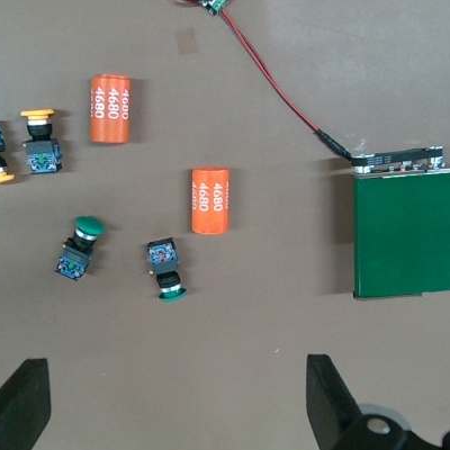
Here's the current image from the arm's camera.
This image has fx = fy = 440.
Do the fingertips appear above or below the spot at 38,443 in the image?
above

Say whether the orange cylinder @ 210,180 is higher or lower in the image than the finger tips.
higher

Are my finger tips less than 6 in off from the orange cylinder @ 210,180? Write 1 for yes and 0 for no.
0

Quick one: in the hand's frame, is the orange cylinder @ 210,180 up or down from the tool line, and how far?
up: 2.2 in

